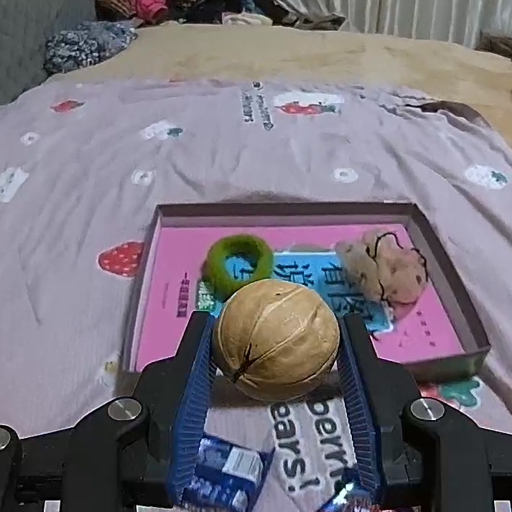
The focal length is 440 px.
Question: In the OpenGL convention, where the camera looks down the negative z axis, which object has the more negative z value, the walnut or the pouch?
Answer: the pouch

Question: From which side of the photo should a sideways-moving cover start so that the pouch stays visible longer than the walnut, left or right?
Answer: left

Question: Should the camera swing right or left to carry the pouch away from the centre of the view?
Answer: left

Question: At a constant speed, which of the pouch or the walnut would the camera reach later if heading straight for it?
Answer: the pouch

